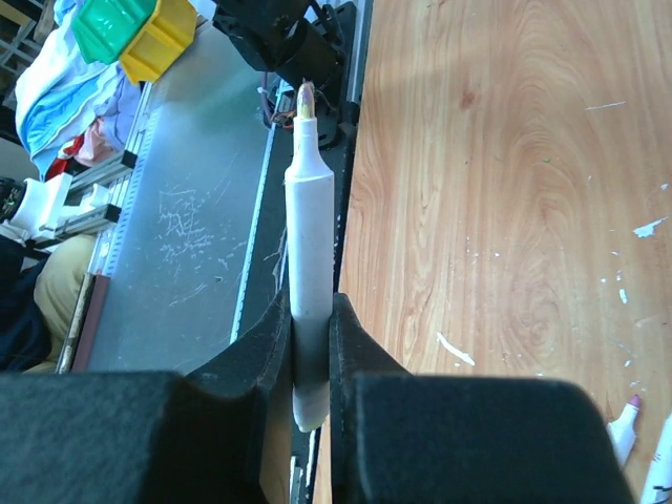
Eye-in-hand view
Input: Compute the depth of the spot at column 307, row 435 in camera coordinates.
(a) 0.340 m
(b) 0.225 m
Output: a
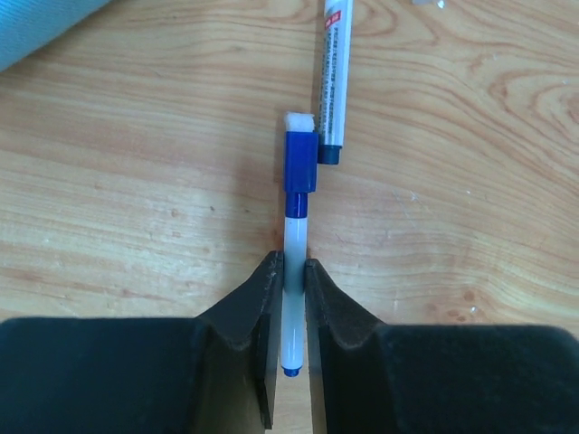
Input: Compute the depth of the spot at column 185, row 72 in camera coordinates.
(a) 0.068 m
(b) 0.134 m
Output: b
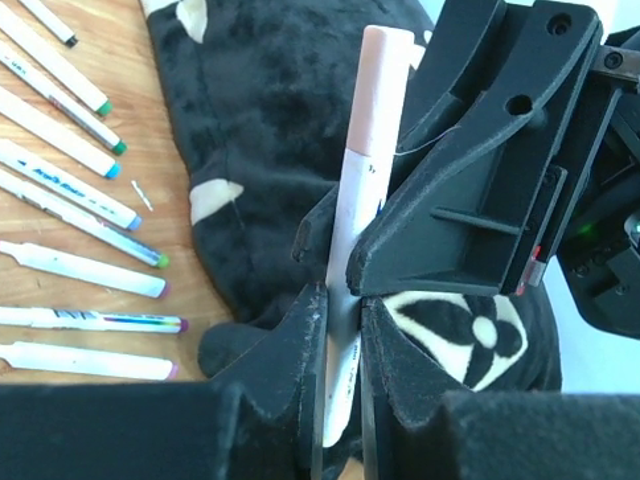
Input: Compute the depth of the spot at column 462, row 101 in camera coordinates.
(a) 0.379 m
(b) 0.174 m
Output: b
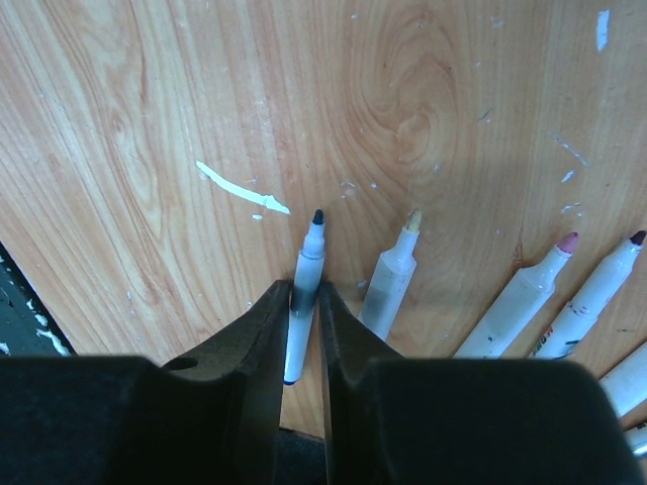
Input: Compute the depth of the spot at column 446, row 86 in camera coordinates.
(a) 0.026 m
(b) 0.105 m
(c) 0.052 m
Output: b
